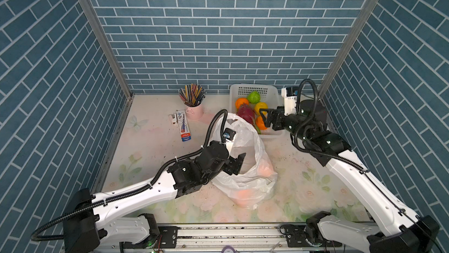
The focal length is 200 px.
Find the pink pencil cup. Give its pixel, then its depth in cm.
(195, 113), 105.0 cm
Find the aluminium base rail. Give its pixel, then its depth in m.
(252, 250), 0.726 m
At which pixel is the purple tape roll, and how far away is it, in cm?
(226, 247), 73.6 cm
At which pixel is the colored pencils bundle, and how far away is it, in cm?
(192, 95), 105.5 cm
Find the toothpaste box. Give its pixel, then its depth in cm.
(183, 123), 107.9 cm
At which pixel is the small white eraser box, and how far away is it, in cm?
(173, 120), 108.4 cm
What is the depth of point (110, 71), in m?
1.069
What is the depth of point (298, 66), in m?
1.118
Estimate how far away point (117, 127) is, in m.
1.137
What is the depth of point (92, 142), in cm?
91.5
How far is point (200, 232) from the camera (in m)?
0.771
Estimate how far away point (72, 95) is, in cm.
78.2
